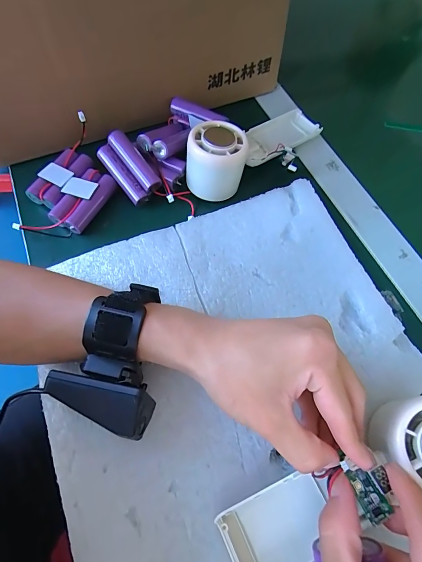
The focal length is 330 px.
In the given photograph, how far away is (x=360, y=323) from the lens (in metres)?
0.28

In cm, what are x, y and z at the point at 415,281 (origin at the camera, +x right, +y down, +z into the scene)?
(18.8, 0.0, 30.3)

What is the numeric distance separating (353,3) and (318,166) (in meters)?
1.23

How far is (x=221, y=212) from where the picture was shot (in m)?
0.32

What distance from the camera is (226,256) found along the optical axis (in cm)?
29.8

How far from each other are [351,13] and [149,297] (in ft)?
4.83

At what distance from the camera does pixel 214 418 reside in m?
0.24

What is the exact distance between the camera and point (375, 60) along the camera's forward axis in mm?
1315

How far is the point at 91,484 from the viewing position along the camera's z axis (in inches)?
8.60

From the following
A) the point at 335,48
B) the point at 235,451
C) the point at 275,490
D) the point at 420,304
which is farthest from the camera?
the point at 335,48

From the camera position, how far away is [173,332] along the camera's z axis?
0.20 m

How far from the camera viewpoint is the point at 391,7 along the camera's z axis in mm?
1119

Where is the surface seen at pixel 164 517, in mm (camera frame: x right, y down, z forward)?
(-30, 151, 211)

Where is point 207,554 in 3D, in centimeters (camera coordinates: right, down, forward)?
(-0.2, 16.9, 20.4)

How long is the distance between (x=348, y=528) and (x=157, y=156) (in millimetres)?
321

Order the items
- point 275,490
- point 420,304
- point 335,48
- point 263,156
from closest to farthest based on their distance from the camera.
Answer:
point 275,490
point 420,304
point 263,156
point 335,48

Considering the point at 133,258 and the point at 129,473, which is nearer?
the point at 129,473

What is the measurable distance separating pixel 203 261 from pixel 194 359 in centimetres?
11.7

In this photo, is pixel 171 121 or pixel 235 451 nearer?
pixel 235 451

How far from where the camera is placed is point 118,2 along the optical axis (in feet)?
0.86

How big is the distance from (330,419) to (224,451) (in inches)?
3.38

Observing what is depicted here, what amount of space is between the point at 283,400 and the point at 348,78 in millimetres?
1701

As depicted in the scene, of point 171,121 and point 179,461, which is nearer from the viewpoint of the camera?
point 179,461
